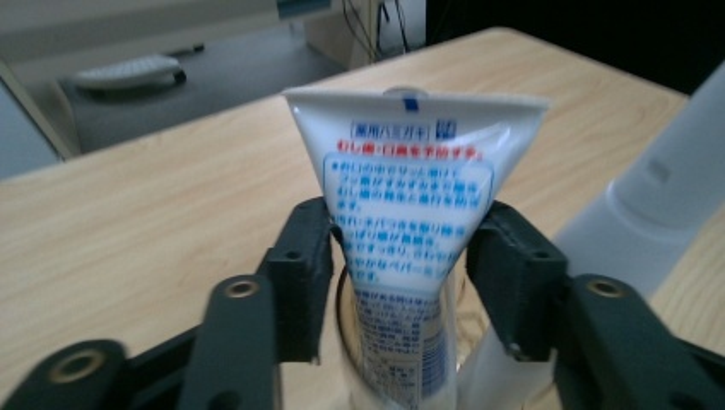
Depth reading at the surface at x=180, y=98? No need to be exact. It's roughly 58 inches from the lens.
Is the surface at x=281, y=274 in front of the surface at x=585, y=128, as seen from the camera? Yes or no? yes
The surface at x=17, y=108 or the surface at x=546, y=67: which one is farther away from the camera? The surface at x=17, y=108 is further away.
How far does the surface at x=154, y=325 lie from the point of view of this shot? No need to be exact. Maybe 8 inches.
If I'm looking through this camera, how far away is the surface at x=373, y=55? No need to be exact. 58 inches from the camera.
